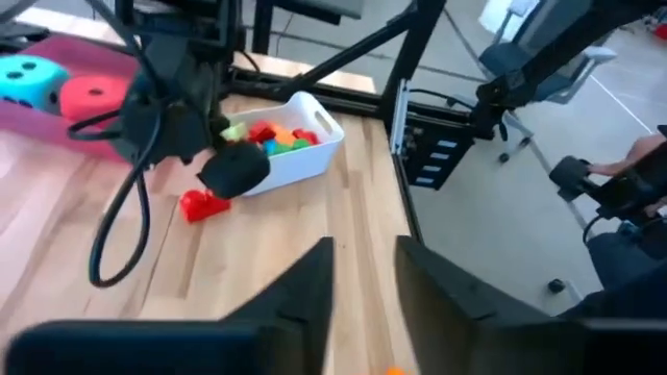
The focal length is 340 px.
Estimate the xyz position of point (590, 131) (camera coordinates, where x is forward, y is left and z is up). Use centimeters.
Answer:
(291.4, -221.6, 51.4)

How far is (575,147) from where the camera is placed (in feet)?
8.769

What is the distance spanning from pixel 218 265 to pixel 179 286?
5.2 centimetres

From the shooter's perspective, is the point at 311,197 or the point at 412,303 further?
the point at 311,197

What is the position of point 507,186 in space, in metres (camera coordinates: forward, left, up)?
(2.107, -1.070, 0.023)

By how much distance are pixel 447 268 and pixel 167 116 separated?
0.233m

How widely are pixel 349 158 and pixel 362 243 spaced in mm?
188

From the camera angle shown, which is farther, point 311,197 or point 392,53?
point 392,53

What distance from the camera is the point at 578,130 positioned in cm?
286.7

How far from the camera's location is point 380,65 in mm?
2810

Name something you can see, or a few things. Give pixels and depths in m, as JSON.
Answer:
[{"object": "red die", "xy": [95, 95], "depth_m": 0.468}]

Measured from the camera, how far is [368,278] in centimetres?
48.0

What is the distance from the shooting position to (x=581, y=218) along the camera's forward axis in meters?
2.073

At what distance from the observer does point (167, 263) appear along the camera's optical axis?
0.422m

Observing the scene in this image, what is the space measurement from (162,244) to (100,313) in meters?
0.101

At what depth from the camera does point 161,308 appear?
0.385 metres

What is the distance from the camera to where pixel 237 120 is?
563mm

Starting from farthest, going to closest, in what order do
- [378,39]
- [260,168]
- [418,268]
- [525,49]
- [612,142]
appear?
[612,142] > [525,49] > [378,39] > [260,168] > [418,268]
